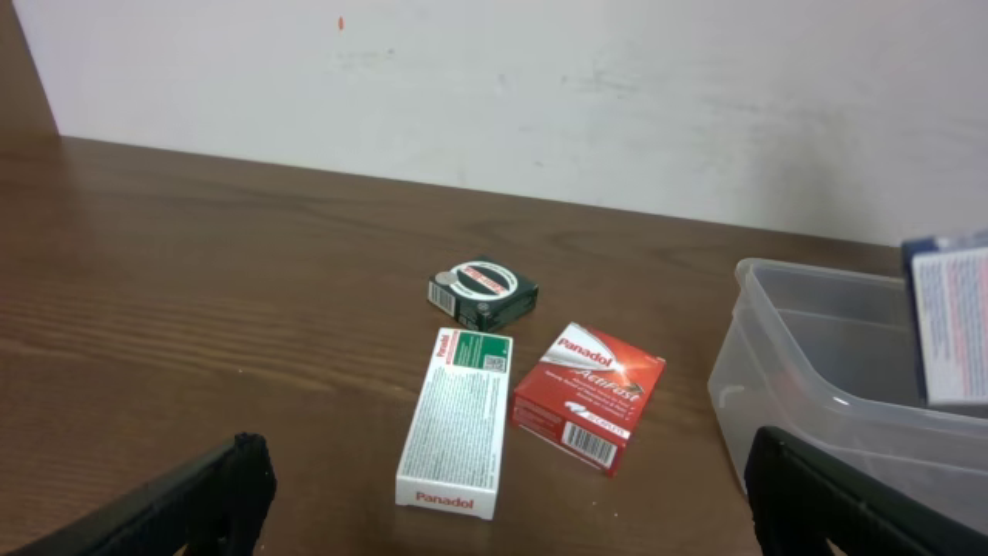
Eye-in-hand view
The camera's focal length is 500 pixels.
0.097m forward along the gripper axis — would that still leave it short of the red Panadol box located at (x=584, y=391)?
Yes.
0.27m forward along the gripper axis — would that still leave it short of the container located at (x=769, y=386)?
No.
can u tell if the container is left or right of gripper
Answer in a sentence.
With the gripper as reference, the container sits to the right.
How far should you strafe to line up with the red Panadol box? Give it in meters. Answer in a sentence.
To line the gripper up with the red Panadol box, it needs to move 0.052m to the right.
